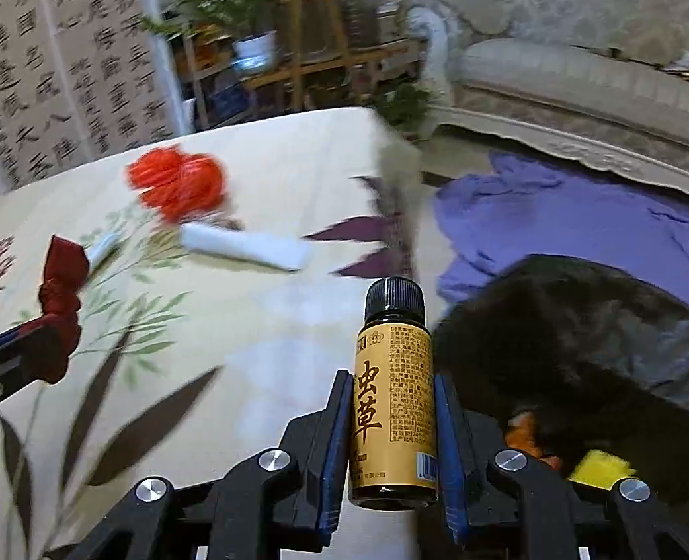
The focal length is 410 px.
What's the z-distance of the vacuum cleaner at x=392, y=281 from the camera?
not found
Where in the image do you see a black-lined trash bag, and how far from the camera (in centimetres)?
x=625, y=360, 26.3 centimetres
